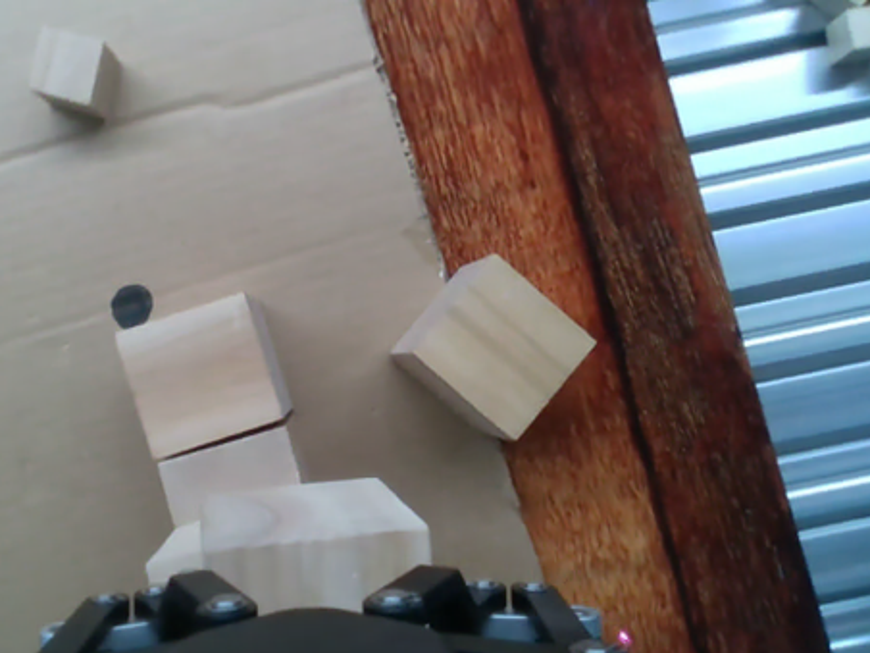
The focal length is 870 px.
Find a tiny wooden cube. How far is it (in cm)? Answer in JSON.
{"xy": [74, 79], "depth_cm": 40.7}
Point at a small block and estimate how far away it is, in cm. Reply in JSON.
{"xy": [201, 366], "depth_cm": 37.9}
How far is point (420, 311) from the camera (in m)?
0.439
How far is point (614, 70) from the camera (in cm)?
43.9
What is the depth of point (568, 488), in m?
0.442
